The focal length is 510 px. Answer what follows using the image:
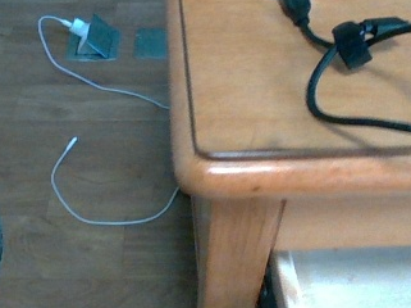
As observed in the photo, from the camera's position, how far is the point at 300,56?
29.0 cm

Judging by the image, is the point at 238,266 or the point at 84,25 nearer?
the point at 238,266

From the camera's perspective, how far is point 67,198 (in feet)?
2.834

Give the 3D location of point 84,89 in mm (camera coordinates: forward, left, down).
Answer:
(1056, 255, -137)

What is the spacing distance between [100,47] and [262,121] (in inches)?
37.43

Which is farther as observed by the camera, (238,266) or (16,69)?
(16,69)

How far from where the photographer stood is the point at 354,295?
1.349 ft

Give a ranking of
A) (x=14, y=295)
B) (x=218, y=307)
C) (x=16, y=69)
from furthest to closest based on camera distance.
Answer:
(x=16, y=69) → (x=14, y=295) → (x=218, y=307)

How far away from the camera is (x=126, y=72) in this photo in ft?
3.600

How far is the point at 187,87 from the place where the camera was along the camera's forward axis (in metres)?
0.272

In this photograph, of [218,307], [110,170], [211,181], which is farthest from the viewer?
[110,170]

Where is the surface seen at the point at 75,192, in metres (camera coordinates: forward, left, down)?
(0.873, 0.227, 0.065)

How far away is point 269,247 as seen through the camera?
306 millimetres

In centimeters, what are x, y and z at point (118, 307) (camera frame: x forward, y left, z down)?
(73.4, 12.6, 21.8)

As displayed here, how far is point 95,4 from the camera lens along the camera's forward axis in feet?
4.225

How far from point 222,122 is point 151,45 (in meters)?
0.958

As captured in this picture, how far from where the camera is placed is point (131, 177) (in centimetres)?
89.8

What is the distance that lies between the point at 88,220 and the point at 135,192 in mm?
92

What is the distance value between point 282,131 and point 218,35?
8.5cm

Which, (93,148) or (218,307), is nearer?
(218,307)

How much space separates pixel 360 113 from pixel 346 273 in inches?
7.89

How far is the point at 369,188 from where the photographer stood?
0.247 meters

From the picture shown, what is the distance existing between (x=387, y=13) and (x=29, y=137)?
780 millimetres
